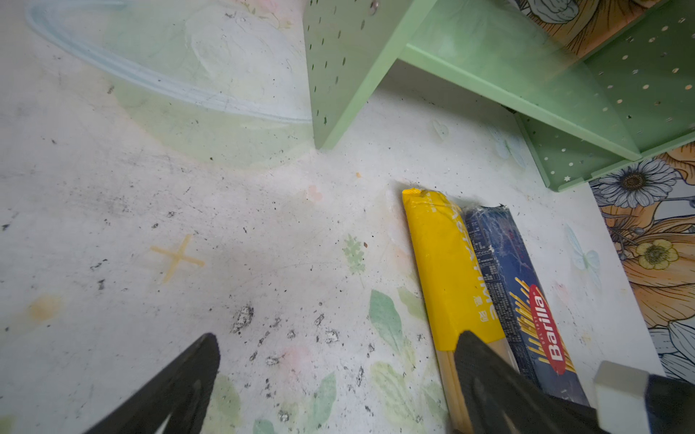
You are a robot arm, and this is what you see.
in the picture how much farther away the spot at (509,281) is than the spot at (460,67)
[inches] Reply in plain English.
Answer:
Roughly 3.6 inches.
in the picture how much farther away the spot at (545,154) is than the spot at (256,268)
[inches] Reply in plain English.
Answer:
Roughly 12.0 inches.
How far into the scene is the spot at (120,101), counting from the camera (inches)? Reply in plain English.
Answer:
The spot at (120,101) sits about 7.3 inches away.
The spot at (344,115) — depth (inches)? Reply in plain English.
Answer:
8.1 inches, roughly.
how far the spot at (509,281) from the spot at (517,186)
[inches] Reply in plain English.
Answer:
Just about 9.2 inches.
